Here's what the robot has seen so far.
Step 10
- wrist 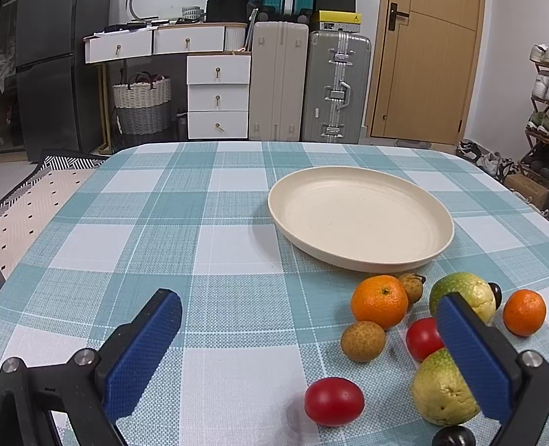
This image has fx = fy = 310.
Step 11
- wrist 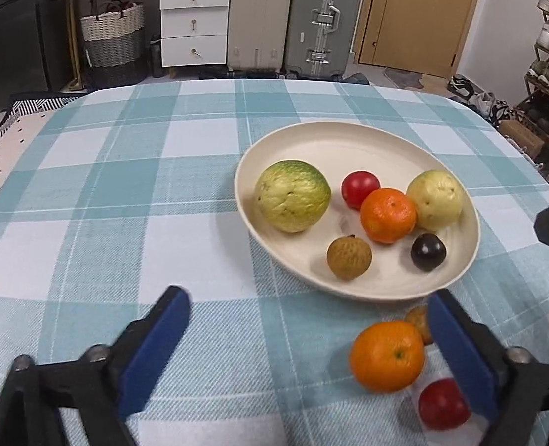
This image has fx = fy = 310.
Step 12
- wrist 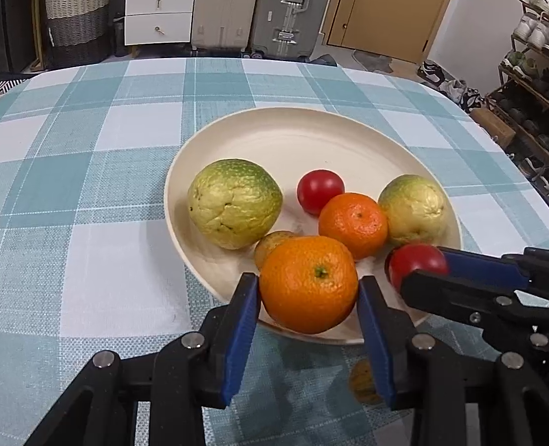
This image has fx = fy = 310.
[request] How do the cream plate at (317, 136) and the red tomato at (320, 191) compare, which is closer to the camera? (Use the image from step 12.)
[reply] red tomato
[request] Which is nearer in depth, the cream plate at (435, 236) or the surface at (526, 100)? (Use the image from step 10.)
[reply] cream plate at (435, 236)
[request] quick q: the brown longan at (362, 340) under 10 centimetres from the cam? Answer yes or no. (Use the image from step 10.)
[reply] no
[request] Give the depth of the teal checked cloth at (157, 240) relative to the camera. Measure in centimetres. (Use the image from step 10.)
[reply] 32.2
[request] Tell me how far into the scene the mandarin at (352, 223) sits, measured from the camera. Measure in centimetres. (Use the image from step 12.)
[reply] 18.4
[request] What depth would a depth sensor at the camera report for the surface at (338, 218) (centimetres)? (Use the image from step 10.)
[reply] 36.4
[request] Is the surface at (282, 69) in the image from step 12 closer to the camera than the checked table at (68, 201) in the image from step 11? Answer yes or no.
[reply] no
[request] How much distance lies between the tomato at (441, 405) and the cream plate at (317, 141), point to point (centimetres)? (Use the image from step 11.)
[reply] 27.6
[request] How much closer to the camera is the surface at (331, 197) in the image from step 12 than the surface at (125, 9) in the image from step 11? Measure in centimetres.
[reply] 105.6
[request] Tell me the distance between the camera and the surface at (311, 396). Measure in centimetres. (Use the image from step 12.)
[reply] 15.0
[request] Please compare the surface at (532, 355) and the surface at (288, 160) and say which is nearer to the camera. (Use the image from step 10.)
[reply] surface at (532, 355)
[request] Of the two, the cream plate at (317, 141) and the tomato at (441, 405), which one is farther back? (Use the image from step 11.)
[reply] cream plate
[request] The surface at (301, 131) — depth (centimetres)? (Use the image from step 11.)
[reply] 31.4
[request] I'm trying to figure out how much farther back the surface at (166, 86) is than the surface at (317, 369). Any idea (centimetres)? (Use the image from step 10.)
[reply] 145.8
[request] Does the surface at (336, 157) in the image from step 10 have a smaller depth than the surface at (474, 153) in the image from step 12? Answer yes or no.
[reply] no
